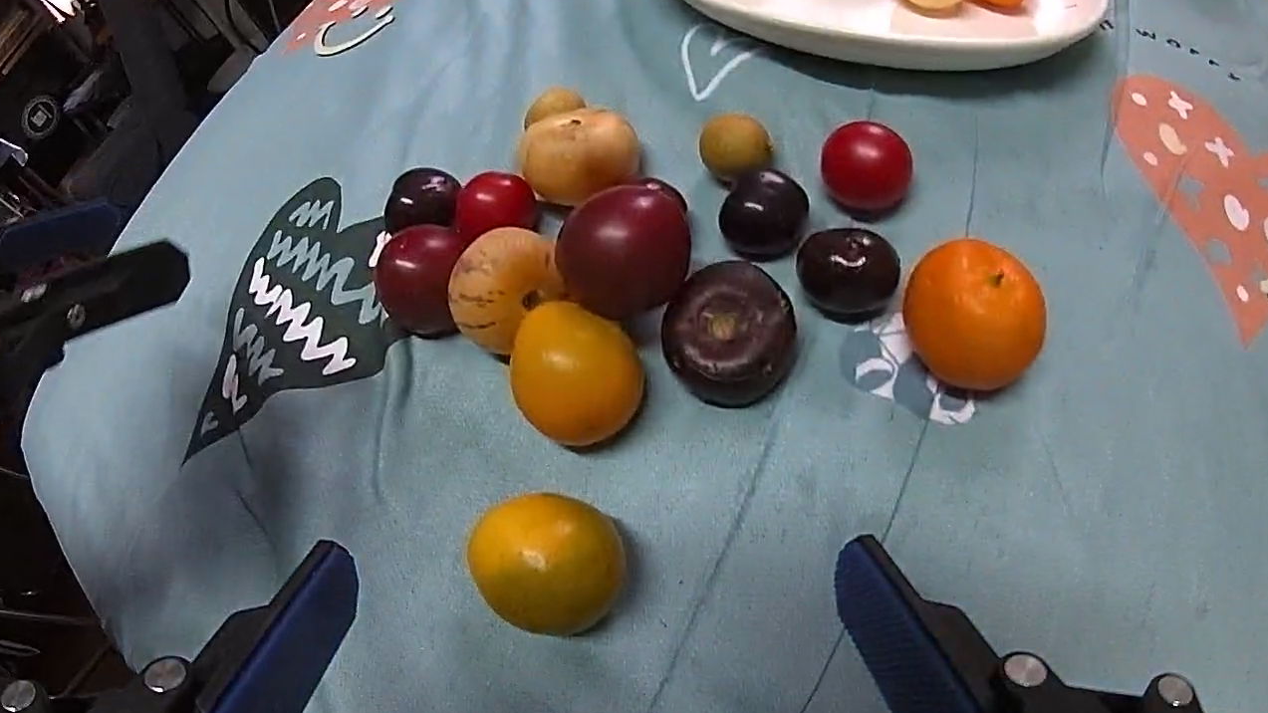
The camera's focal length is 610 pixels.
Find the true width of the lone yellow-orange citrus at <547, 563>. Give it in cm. The lone yellow-orange citrus at <547, 563>: about 4 cm.
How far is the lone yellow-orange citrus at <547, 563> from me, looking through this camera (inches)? Maybe 6 in.
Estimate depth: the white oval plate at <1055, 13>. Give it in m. Its depth is about 0.20 m.
